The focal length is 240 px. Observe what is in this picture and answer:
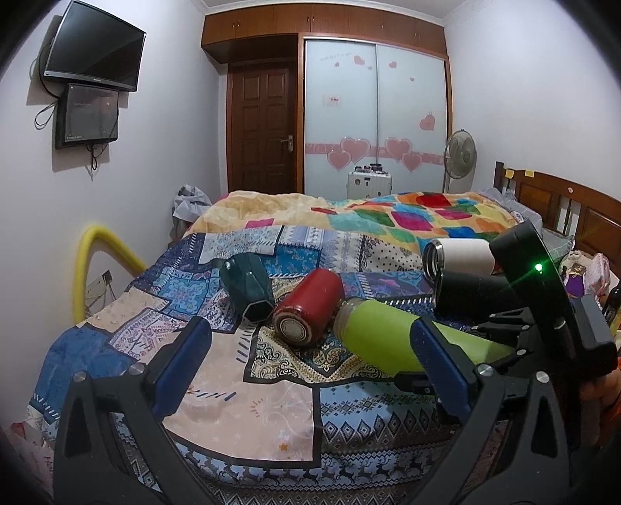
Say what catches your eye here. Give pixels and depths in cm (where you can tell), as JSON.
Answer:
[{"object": "white cup", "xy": [458, 256], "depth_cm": 35.1}, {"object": "colourful blanket", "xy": [408, 218], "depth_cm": 86.6}, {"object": "patterned bedspread", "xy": [241, 396], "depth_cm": 18.9}, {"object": "fan", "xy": [460, 155], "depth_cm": 151.9}, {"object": "yellow foam-covered rail", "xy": [80, 272]}, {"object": "black cup", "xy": [477, 291], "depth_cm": 27.1}]

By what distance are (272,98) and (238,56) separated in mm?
693

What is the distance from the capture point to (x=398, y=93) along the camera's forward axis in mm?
1789

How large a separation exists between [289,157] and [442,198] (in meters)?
1.914

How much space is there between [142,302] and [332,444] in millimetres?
526

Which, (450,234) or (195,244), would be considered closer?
(195,244)

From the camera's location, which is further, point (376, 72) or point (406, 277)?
point (376, 72)

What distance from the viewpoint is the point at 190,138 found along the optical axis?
5.897 ft

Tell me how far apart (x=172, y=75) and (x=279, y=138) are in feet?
4.717

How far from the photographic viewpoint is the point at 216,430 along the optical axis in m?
0.147

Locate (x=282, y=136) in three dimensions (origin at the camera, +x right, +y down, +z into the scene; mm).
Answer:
(-316, -1293, 2479)

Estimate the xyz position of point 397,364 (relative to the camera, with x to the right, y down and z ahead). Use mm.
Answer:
(72, 96, 174)

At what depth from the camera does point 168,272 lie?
0.591m

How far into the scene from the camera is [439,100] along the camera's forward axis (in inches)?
69.85

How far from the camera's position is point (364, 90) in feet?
5.911

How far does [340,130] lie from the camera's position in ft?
6.465

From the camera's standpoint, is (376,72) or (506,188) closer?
(506,188)

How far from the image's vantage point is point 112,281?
95.9 centimetres
